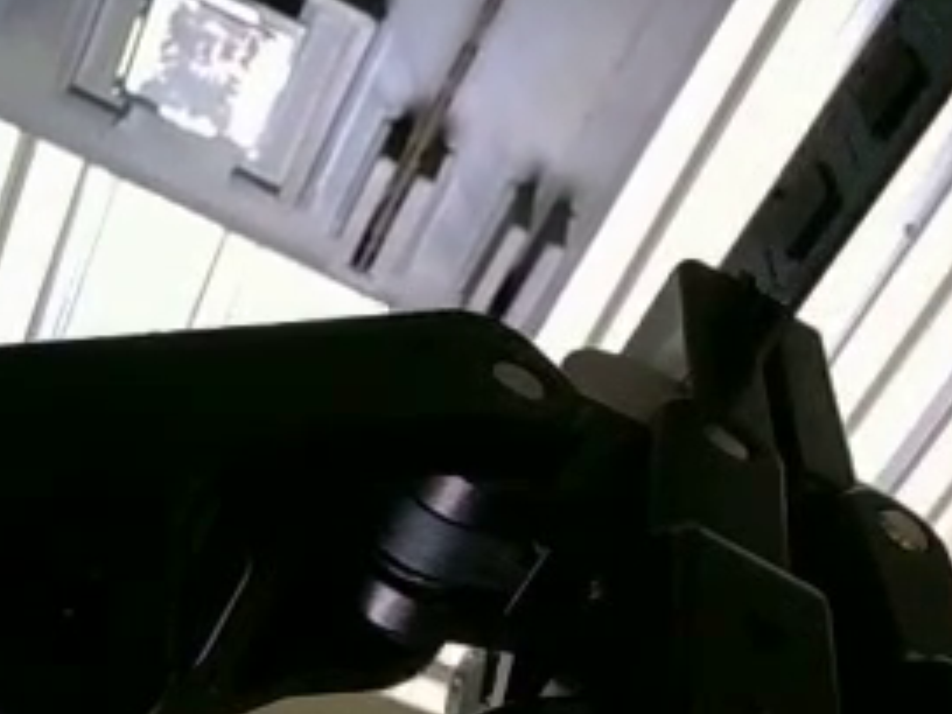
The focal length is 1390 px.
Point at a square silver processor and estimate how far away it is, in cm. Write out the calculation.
Location: (215, 54)
Edges: (134, 30), (283, 90)
Size in the image = √((283 - 134)² + (90 - 30)²) = 161 px
Real size ≈ 3.7 cm
Distance = focal length · real size / size in the image = 1390 · 3.7 / 161 = 31.9 cm
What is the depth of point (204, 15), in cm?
32.4
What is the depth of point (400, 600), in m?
0.104
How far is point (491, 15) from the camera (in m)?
0.335
